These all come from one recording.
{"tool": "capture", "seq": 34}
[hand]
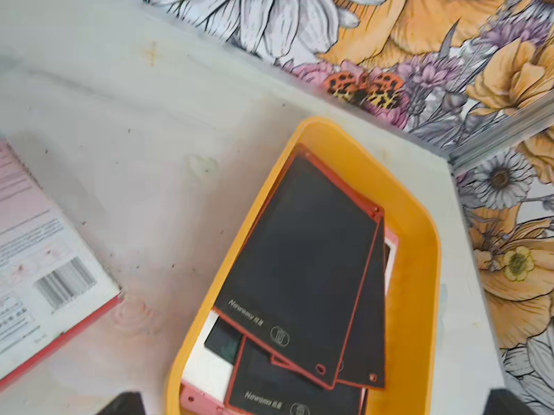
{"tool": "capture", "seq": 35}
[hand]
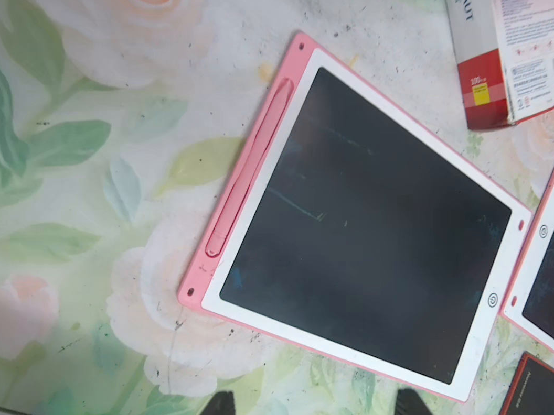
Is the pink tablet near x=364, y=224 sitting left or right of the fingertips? right
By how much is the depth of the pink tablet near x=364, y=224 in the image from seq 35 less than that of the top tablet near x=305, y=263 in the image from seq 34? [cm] 11 cm
